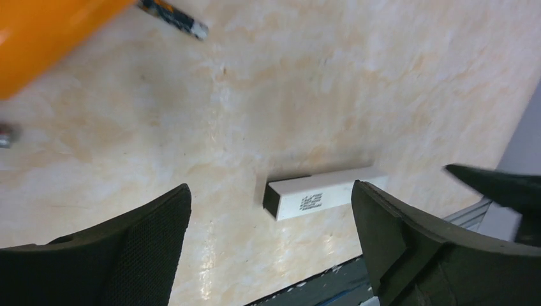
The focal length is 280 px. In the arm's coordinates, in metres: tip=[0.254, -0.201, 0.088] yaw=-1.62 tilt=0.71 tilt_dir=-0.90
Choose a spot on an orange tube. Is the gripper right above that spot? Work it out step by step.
Orange tube: at (46, 25)
Where the gripper would land: (219, 143)
Error right in the image ≈ -0.082 m
Error up in the image ≈ 0.080 m
Image right, in the arm's axes = (cos(yaw), sin(yaw)) = (cos(-1.62), sin(-1.62)) = (-0.049, -0.999)
Image up, in the arm's axes = (-sin(yaw), cos(yaw)) = (0.999, -0.049)
Move = error right × image right + error up × image up = -0.082 × (-0.049, -0.999) + 0.080 × (0.999, -0.049) = (0.084, 0.078) m
Target = tip + move = (0.254, -0.201) + (0.084, 0.078) = (0.338, -0.123) m
Length of the move = √(0.084² + 0.078²) = 0.115 m
Lined up (within 0.02 m)? 0.115 ≥ 0.02, so no
